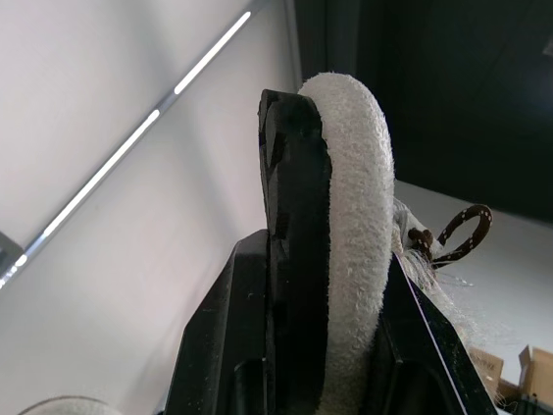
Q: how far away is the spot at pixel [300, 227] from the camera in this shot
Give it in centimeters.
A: Close to 6.7 centimeters.
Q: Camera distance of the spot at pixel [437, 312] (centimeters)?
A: About 6.6 centimeters from the camera.
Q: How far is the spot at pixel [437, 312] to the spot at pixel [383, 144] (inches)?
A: Best guess: 1.2 inches.
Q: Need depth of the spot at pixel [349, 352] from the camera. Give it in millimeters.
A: Estimated at 63 millimeters.
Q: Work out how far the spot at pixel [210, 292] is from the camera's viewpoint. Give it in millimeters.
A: The camera is 71 millimeters from the spot at pixel [210, 292].
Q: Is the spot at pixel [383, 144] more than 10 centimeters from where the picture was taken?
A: No.
